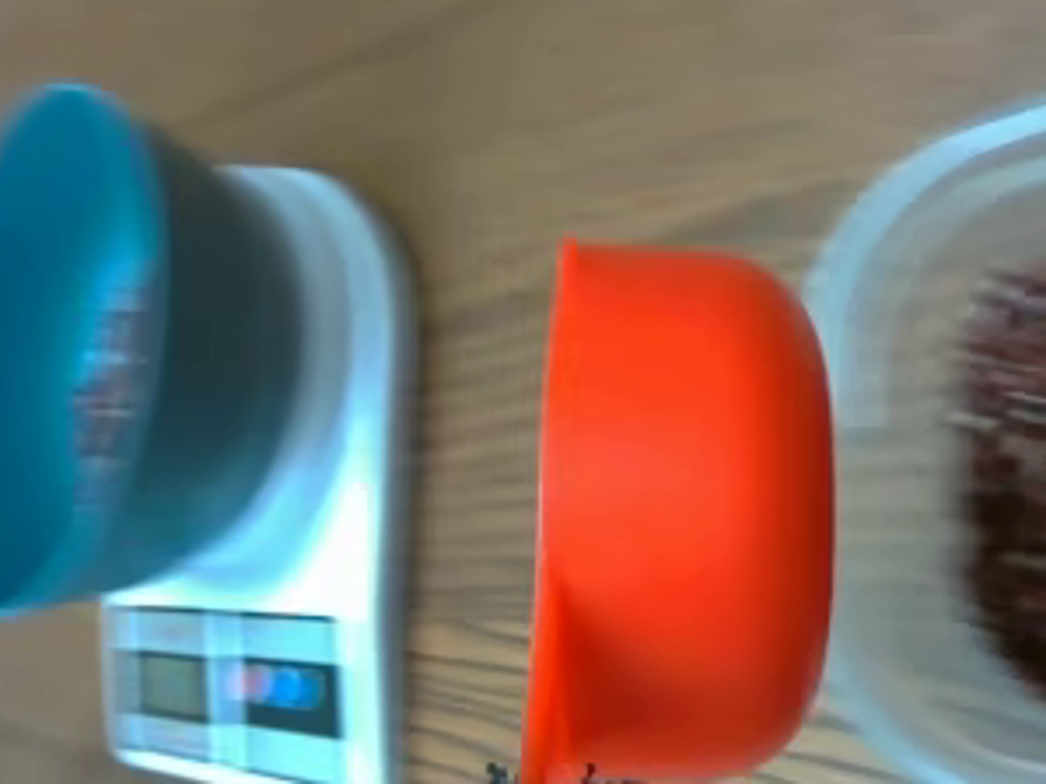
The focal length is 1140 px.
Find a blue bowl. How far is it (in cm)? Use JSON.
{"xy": [106, 243], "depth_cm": 42.0}
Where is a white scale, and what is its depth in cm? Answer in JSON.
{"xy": [253, 638], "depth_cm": 39.1}
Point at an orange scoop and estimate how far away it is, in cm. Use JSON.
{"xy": [683, 600], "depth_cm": 10.1}
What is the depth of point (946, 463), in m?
0.224
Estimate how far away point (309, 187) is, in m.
0.391
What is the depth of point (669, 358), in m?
0.106
